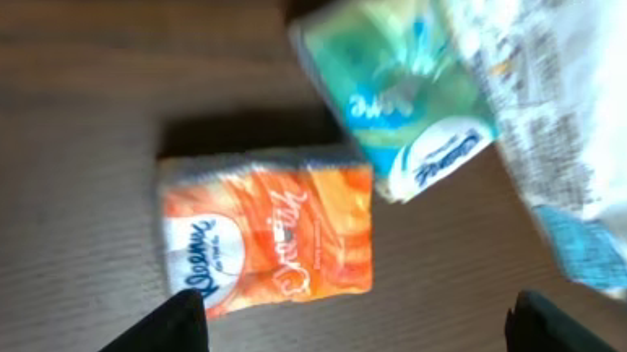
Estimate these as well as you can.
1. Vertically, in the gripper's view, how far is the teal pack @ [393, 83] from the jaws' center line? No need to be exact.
up by 1cm
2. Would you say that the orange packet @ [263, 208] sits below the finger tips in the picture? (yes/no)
no
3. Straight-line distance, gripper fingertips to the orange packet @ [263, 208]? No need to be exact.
9cm
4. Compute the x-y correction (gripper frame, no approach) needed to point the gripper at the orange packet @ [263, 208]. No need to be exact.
left by 3cm, down by 3cm
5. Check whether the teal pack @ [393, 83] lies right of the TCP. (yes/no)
yes
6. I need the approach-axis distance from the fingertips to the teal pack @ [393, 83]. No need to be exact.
9cm
